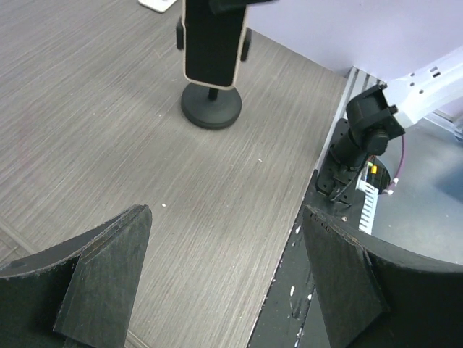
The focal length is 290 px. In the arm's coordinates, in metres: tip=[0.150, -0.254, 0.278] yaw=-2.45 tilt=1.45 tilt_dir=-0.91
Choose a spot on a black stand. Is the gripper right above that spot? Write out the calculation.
Black stand: pixel (210, 109)
Where the gripper would land: (185, 296)
Offset right in the image: about 0.017 m
Offset up in the image: about 0.309 m
Image right, in the arm's axes = (cos(yaw), sin(yaw)) = (cos(-2.45), sin(-2.45)) = (-0.770, -0.638)
Image up, in the arm's axes = (-sin(yaw), cos(yaw)) = (0.638, -0.770)
Move = offset right * image right + offset up * image up = 0.017 * (-0.770, -0.638) + 0.309 * (0.638, -0.770) = (0.184, -0.249) m
Target = tip + move = (0.150, -0.254) + (0.184, -0.249) = (0.334, -0.503) m
Length of the move = sqrt(0.184^2 + (-0.249)^2) = 0.310 m
Lined up (within 0.02 m)? 0.310 >= 0.02, so no
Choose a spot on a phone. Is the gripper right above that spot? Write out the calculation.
Phone: pixel (213, 36)
Where the gripper would land: (185, 296)
Offset right in the image: about -0.004 m
Offset up in the image: about 0.268 m
Image right, in the arm's axes = (cos(yaw), sin(yaw)) = (cos(-2.45), sin(-2.45)) = (-0.770, -0.638)
Image up, in the arm's axes = (-sin(yaw), cos(yaw)) = (0.638, -0.770)
Move = offset right * image right + offset up * image up = -0.004 * (-0.770, -0.638) + 0.268 * (0.638, -0.770) = (0.174, -0.204) m
Target = tip + move = (0.150, -0.254) + (0.174, -0.204) = (0.324, -0.458) m
Length of the move = sqrt(0.174^2 + (-0.204)^2) = 0.268 m
Lined up (within 0.02 m)? 0.268 >= 0.02, so no
